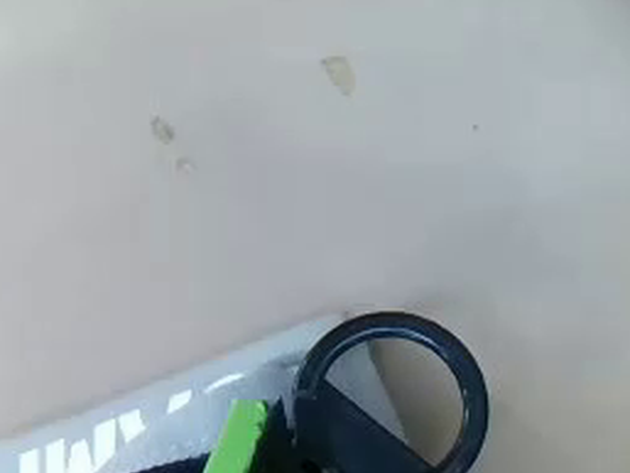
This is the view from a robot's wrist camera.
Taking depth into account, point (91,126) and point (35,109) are 3 cm apart.
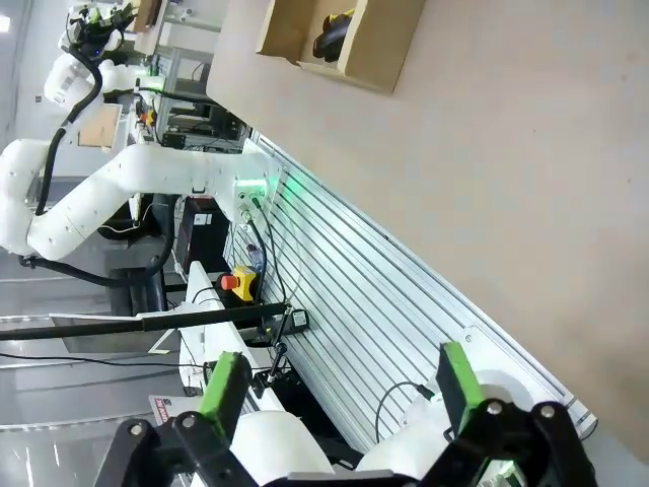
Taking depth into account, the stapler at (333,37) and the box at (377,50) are 11 cm apart.
